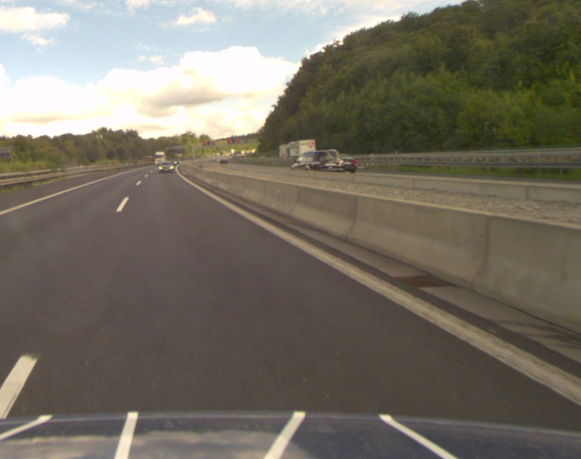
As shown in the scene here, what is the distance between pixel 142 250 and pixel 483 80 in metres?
86.9

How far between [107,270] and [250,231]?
472 cm

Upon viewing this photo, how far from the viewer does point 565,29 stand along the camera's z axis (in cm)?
8356

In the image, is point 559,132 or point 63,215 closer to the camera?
point 63,215

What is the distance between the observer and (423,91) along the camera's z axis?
283 feet

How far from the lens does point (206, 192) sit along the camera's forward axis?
23.9 m

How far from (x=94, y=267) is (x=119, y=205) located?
1050cm

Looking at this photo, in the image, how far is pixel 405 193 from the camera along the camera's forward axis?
13173 millimetres

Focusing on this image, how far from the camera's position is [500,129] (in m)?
69.8

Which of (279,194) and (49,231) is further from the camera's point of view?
(279,194)

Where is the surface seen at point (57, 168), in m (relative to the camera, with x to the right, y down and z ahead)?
(-21.92, -5.49, 42.38)

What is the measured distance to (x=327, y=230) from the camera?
35.3 feet

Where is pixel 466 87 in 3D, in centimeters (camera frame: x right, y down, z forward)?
(2505, -2239, 8678)

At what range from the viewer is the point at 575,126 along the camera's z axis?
229ft

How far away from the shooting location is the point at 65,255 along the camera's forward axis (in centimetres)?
831

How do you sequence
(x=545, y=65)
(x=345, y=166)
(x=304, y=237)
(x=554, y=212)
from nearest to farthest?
(x=554, y=212)
(x=304, y=237)
(x=345, y=166)
(x=545, y=65)

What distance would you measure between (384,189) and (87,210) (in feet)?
29.7

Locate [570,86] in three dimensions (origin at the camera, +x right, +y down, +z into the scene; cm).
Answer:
(3413, -1927, 7730)

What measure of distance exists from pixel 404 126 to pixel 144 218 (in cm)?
7848

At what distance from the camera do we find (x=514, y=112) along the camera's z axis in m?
73.2

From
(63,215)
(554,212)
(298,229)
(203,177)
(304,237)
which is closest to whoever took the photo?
(554,212)

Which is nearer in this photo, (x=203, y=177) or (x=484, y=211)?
(x=484, y=211)

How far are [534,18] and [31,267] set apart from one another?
311ft
